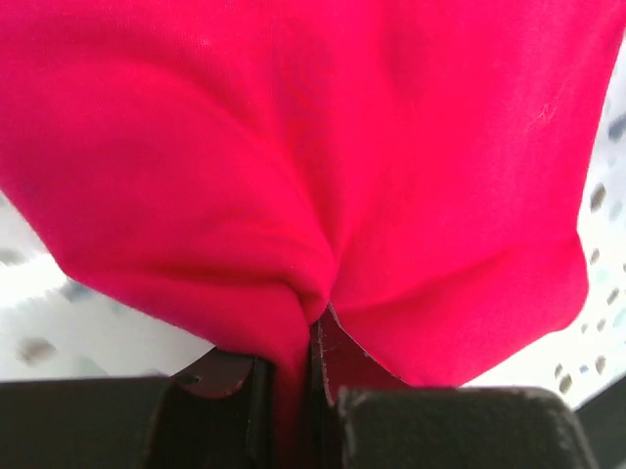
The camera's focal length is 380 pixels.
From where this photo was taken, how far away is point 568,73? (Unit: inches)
~6.9 in
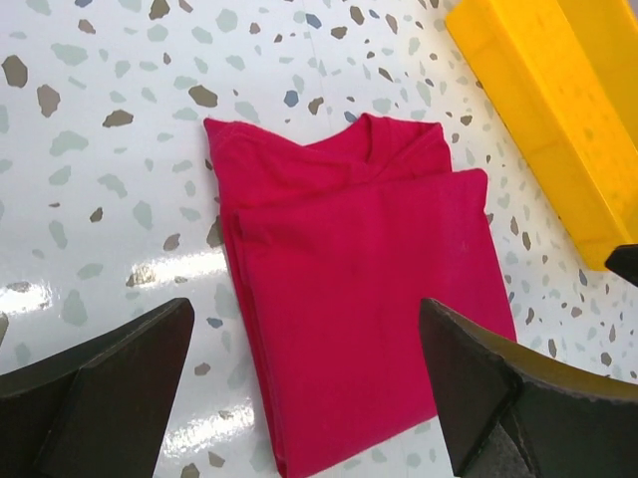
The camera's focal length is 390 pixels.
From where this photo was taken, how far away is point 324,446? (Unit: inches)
~10.7 in
